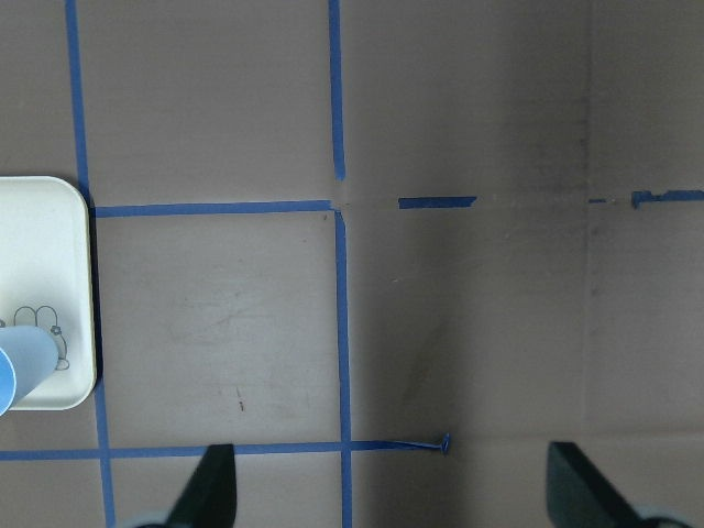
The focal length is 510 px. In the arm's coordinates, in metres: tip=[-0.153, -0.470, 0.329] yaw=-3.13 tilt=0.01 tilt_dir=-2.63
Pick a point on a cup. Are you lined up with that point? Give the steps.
Cup: at (28, 347)
Spot straight below the gripper: (364, 290)
Gap right in the image ~ -0.296 m
Gap up in the image ~ -0.040 m
Image right, in the arm's axes = (cos(yaw), sin(yaw)) = (cos(-3.13), sin(-3.13)) = (-1.000, -0.012)
Image up, in the arm's axes = (-sin(yaw), cos(yaw)) = (0.012, -1.000)
Move = gap right * image right + gap up * image up = -0.296 * (-1.000, -0.012) + (-0.040) * (0.012, -1.000) = (0.296, 0.044) m
Goal = tip + move = (-0.153, -0.470) + (0.296, 0.044) = (0.143, -0.426) m
Distance to move = sqrt(0.296**2 + 0.044**2) = 0.299 m
Lined up (within 0.02 m)? 0.299 >= 0.02, so no
